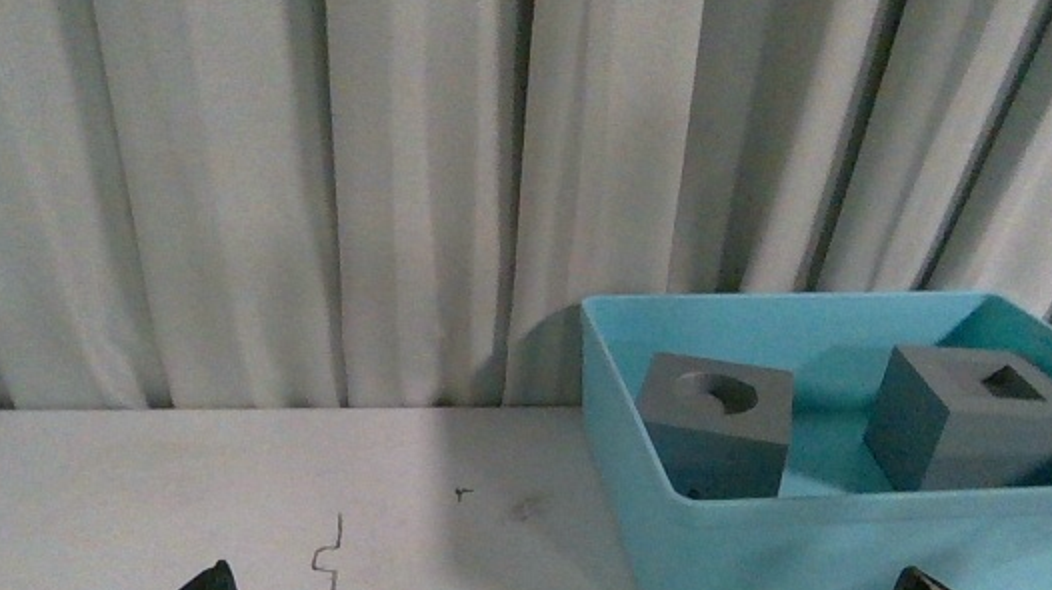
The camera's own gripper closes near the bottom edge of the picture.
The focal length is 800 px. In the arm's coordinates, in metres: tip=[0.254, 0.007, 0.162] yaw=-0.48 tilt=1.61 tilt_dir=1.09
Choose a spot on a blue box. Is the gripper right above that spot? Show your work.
Blue box: at (805, 561)
Spot straight below the gripper: below the picture
Error right in the picture ≈ 0.161 m
Error up in the picture ≈ 0.230 m
Picture right, in the arm's axes = (cos(yaw), sin(yaw)) = (cos(-0.48), sin(-0.48)) = (0.887, -0.462)
Picture up, in the arm's axes = (-sin(yaw), cos(yaw)) = (0.462, 0.887)
Move = error right × picture right + error up × picture up = 0.161 × (0.887, -0.462) + 0.230 × (0.462, 0.887) = (0.249, 0.130) m
New position = tip + move = (0.254, 0.007) + (0.249, 0.130) = (0.503, 0.137) m
Distance to move = √(0.249² + 0.130²) = 0.281 m
Lined up (within 0.02 m)? 0.281 ≥ 0.02, so no
